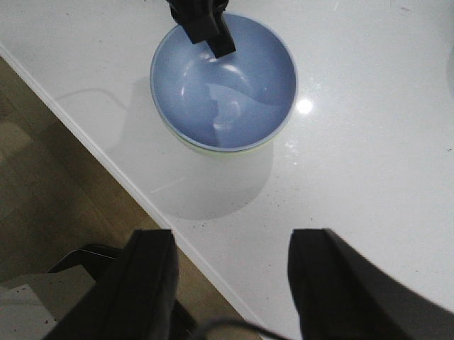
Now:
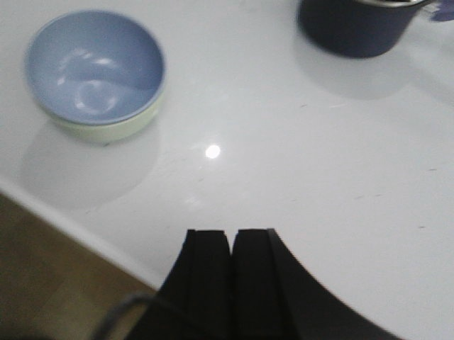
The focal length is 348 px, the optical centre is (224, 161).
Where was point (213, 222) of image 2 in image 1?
hidden
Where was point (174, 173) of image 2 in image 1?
[284, 206]
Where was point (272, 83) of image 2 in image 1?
[419, 114]
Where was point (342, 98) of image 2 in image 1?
out of view
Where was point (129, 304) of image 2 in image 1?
on the gripper
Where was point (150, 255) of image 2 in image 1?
[244, 293]
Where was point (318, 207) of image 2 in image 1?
[441, 288]
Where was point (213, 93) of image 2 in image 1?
[345, 114]
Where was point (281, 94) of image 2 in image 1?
[428, 131]
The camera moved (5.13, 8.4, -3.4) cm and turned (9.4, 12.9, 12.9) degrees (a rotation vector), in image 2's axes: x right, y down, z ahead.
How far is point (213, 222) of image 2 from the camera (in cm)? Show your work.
In image 1: hidden, so can't triangulate
Estimated depth ≈ 35.9 cm
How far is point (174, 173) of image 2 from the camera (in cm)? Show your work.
In image 1: (284, 206)
Lens distortion: small
With the camera's turn undone = (284, 206) rotated by (-9.4, -12.9, -12.9) degrees = (221, 258)
Parallax in y = 258 - 173 = 85 px
Pixels from centre = 258 - 161 = 97 px
Depth = (focal length × move down - pixels from centre × move ahead) / parallax = (348 × 8.4 - 97 × (-3.4)) / 85 = (2923.2 - (-329.8)) / 85 = 3253 / 85 = 38.3 cm
